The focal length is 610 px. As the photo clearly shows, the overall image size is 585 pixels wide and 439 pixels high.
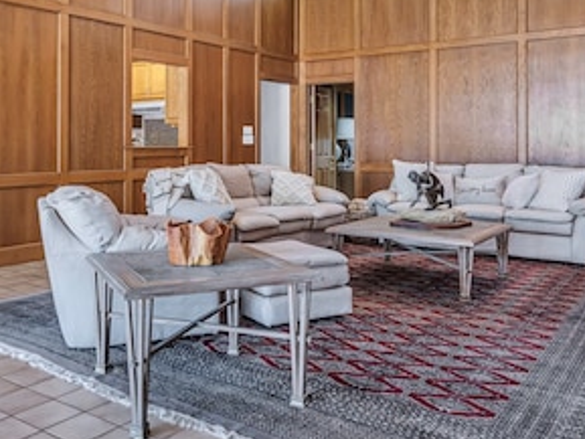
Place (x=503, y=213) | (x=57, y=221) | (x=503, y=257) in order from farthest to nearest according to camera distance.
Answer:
(x=503, y=213) > (x=503, y=257) > (x=57, y=221)

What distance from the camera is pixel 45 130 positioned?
5618 mm

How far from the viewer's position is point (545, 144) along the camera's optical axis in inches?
310

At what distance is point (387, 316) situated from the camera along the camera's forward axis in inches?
159

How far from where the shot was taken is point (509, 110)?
8.04 meters

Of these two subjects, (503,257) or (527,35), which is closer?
(503,257)

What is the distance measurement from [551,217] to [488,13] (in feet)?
10.9

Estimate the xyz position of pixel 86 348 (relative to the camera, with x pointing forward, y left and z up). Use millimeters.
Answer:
(3241, 1113, -690)

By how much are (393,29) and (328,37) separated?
3.31 feet

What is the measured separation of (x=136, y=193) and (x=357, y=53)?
13.5 ft

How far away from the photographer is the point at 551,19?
25.4ft

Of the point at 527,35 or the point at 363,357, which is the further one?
the point at 527,35

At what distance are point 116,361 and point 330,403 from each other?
112 cm

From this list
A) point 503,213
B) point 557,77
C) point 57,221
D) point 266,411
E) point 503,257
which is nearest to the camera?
point 266,411

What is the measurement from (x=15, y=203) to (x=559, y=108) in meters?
6.37

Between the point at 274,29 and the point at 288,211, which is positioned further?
the point at 274,29

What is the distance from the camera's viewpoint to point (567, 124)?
7.75m

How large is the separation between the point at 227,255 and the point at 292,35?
715 centimetres

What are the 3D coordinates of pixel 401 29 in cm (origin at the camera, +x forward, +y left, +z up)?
(864, -151, 269)

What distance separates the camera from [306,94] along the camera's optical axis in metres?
9.50

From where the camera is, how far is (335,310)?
387 cm

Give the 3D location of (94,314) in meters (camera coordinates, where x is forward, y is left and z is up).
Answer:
(3.15, 1.04, -0.49)

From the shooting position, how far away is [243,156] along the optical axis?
8331 mm
